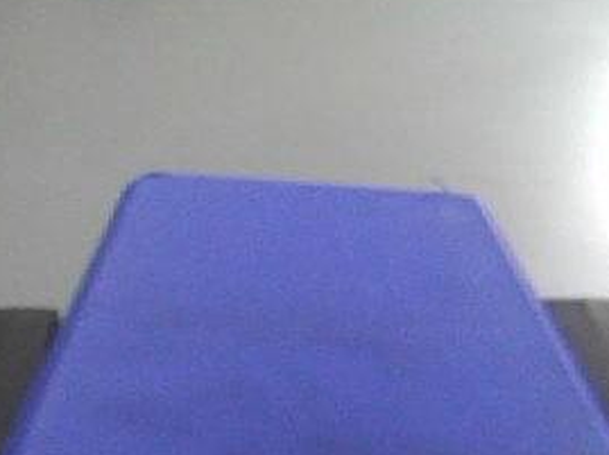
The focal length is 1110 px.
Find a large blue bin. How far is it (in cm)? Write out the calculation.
Pixel: (311, 426)
Edge pixels: (21, 415), (605, 415)
Apparent span = 605 - 21 = 584 px
True span ~ 4.2 cm
Distance = focal length * true span / apparent span = 1110 * 4.2 / 584 = 8.0 cm
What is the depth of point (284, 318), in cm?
9.2
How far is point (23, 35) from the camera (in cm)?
238.9
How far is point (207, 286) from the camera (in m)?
0.096
